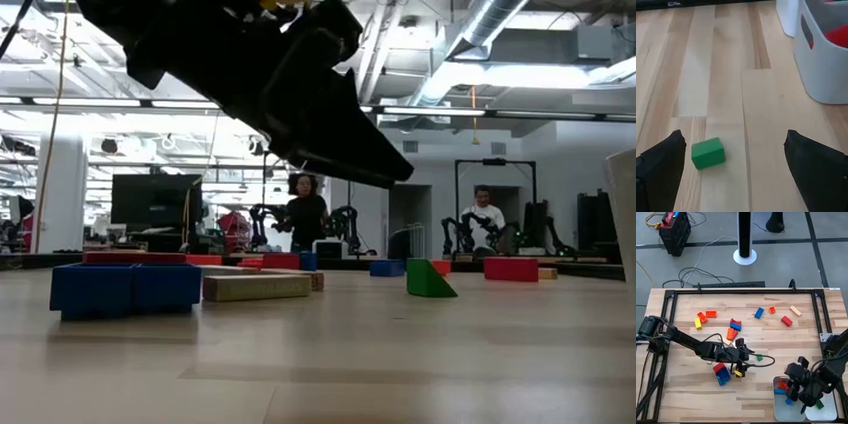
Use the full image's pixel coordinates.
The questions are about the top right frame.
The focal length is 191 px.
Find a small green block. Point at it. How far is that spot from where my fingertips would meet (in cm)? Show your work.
Where the fingertips would meet: pixel (734, 141), depth ≈ 11.0 cm
Small green block: pixel (708, 152), depth ≈ 17.8 cm
Ahead = object depth − fingertip depth = 17.8 − 11.0 = 6.8 cm
Right of the fingertips ≈ -1.8 cm
Down from the fingertips ≈ 2.3 cm
Straight-line distance = √(ahead² + right² + down²) = √(6.8² + (-1.8)² + 2.3²) = 7.4 cm
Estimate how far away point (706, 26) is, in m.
0.361
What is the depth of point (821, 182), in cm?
7.4
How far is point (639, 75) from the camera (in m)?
0.290
